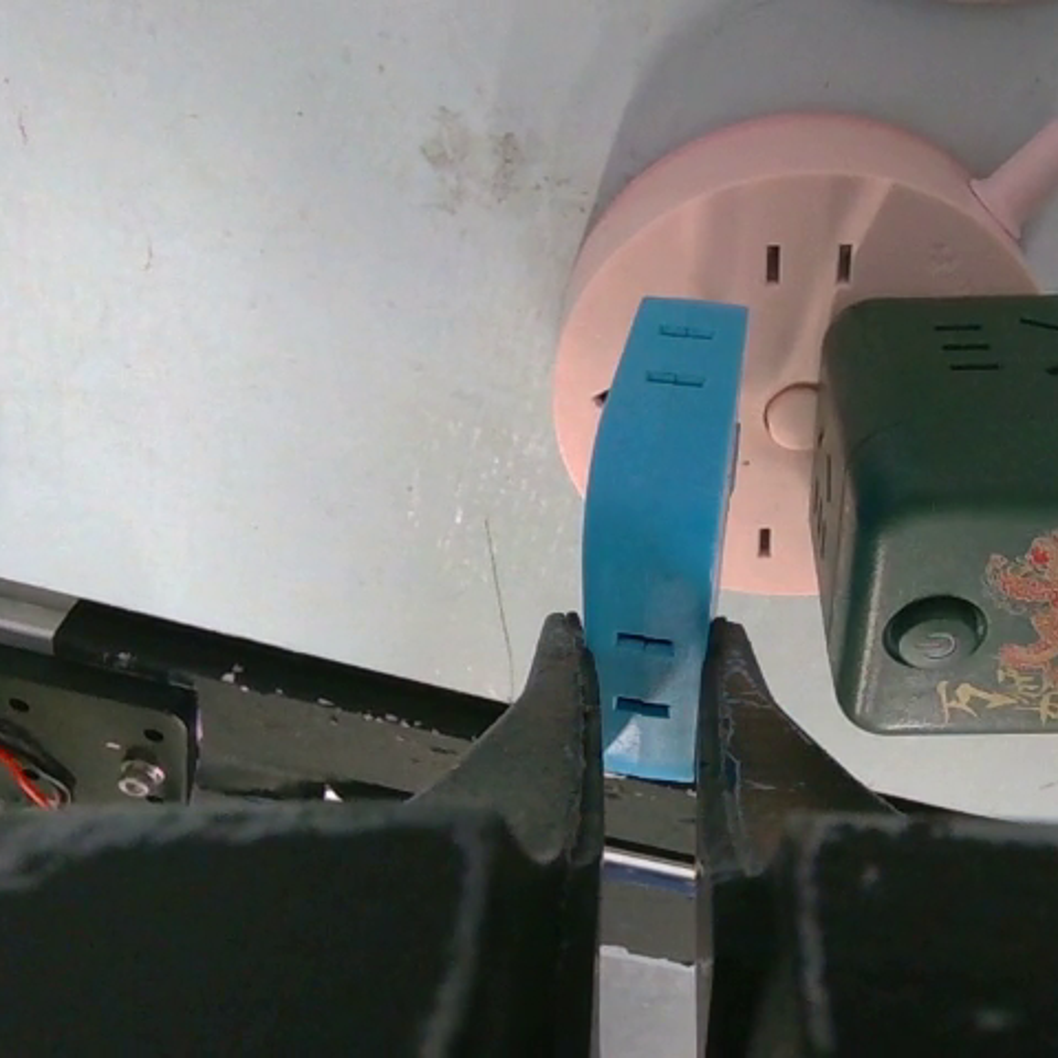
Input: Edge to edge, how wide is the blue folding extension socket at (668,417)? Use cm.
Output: Around 1.6 cm, I'd say.
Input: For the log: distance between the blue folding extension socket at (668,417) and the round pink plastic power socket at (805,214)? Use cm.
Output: Roughly 6.6 cm.
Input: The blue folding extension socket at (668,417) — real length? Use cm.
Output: 6.8 cm.
